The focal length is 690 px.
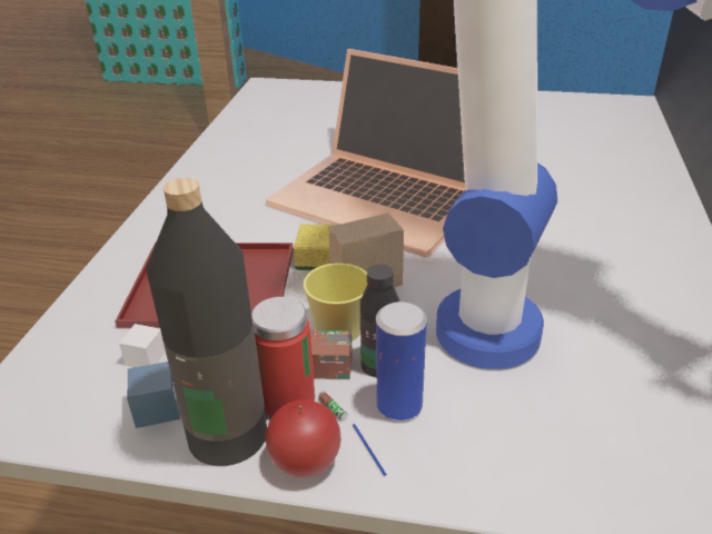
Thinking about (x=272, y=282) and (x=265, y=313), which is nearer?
(x=265, y=313)

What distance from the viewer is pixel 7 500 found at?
1612 millimetres

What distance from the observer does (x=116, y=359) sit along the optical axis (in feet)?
2.846

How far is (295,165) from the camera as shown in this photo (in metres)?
1.299

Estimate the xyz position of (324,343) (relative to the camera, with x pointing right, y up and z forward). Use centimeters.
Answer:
(-3.8, -9.1, 82.5)

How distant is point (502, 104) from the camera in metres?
0.680

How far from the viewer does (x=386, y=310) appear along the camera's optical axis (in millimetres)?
723

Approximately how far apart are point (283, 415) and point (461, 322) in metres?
0.275

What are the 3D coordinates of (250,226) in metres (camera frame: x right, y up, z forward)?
(-0.171, 0.066, 1.123)

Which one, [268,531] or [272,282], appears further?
[268,531]

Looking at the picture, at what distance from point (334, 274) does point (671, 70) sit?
0.947 m

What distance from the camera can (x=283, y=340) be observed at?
0.713 meters

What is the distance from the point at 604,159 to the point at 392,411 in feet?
2.521

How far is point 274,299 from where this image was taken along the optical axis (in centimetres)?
74.4

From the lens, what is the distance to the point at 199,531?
1.534 m

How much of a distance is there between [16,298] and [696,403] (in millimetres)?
2094

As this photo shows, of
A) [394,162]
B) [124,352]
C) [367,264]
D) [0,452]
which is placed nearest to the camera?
[0,452]
